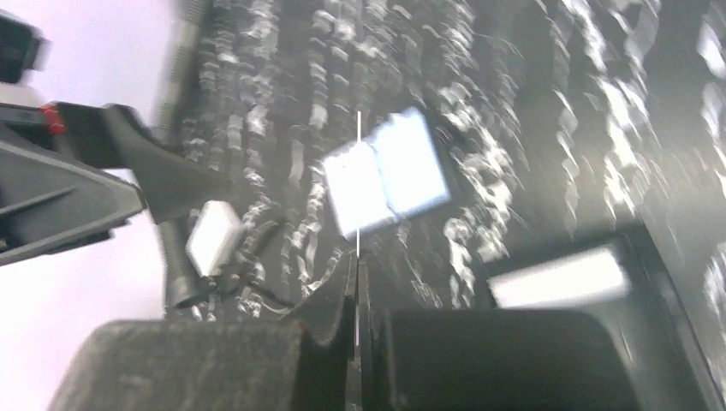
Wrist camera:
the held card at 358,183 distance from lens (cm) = 43
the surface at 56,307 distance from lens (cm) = 61
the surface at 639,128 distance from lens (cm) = 28
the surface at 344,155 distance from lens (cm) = 45
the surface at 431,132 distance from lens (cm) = 38
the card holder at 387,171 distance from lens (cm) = 40
